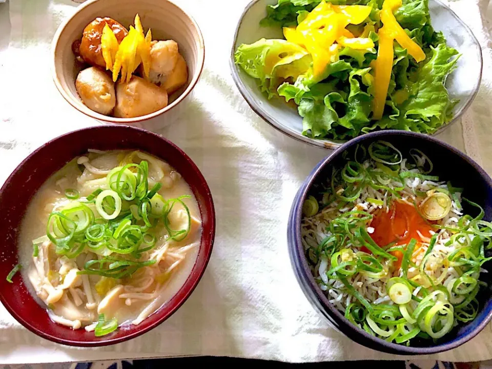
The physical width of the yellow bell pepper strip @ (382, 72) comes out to 9 millimetres.
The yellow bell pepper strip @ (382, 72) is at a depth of 381 millimetres.
